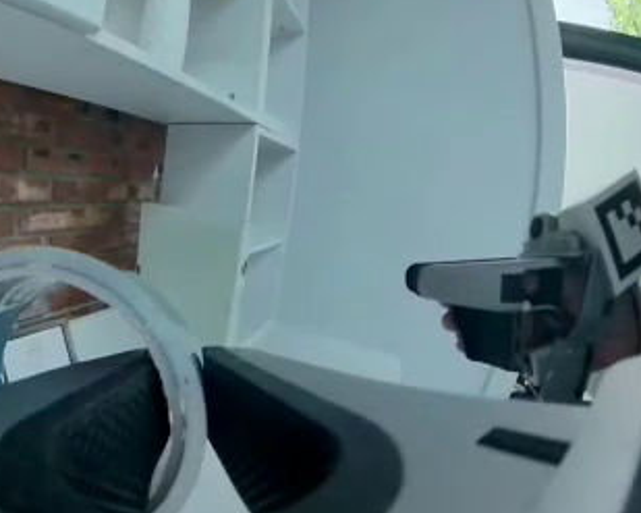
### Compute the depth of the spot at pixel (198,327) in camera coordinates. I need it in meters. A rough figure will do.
0.60

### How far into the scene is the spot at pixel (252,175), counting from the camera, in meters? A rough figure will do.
0.59

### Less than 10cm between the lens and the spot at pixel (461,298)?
no

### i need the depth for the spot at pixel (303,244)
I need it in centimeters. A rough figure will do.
92

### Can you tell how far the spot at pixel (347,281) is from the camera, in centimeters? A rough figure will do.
92

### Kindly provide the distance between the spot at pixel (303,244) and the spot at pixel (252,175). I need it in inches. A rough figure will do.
14

